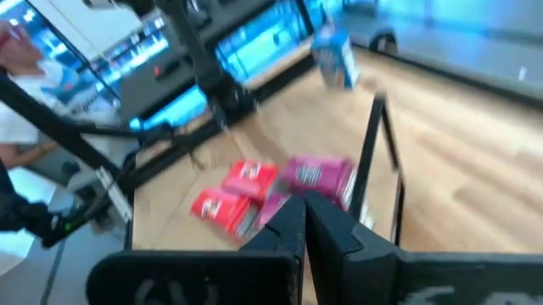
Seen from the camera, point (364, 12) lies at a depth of 3050 mm.
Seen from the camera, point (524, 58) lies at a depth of 1623 mm.
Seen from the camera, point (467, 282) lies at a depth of 35 mm.
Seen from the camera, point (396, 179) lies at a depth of 381 mm.
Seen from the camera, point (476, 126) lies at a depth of 434 mm.
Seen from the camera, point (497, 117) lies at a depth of 429 mm.
